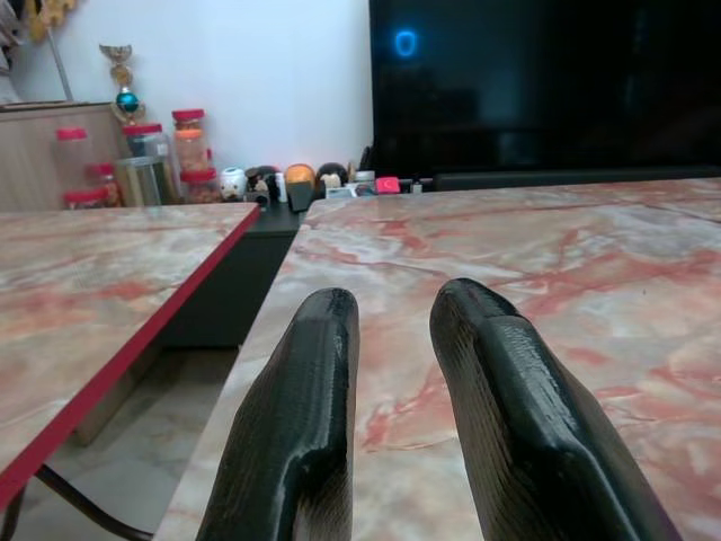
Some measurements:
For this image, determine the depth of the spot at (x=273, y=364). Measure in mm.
about 72 mm
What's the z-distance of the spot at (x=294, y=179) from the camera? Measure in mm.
about 1437 mm
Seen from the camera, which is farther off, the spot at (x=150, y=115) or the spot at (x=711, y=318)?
the spot at (x=150, y=115)
